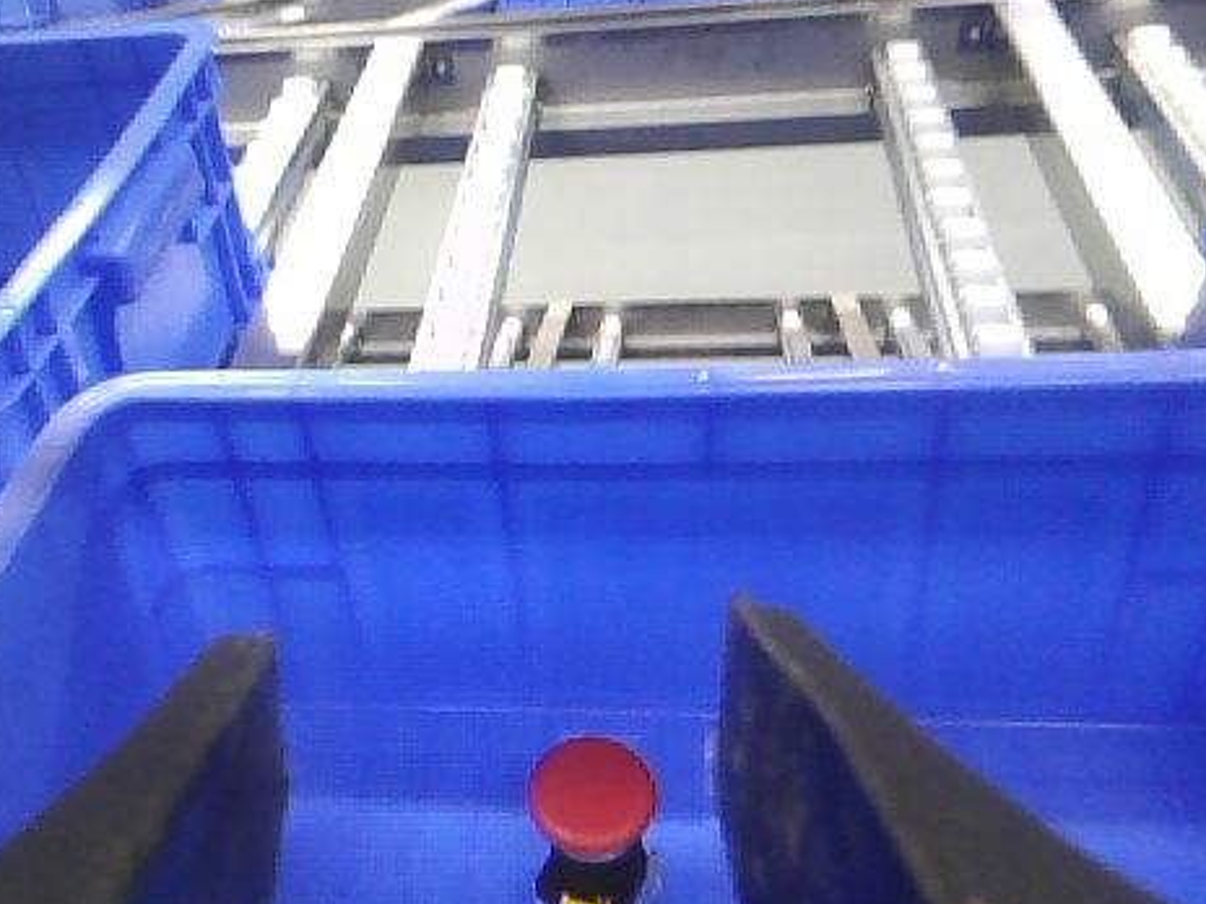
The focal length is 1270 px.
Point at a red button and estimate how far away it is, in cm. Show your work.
Pixel: (593, 796)
Opposite edges: (531, 797), (656, 797)
Span in the image = 656 - 531 = 125 px
Real span ≈ 3.7 cm
Depth = focal length · real span / span in the image = 1270 · 3.7 / 125 = 37.6 cm
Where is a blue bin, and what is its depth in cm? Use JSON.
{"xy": [1056, 552], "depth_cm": 41.4}
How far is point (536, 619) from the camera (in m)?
0.462
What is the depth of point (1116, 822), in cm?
43.1
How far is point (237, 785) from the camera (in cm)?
9.9
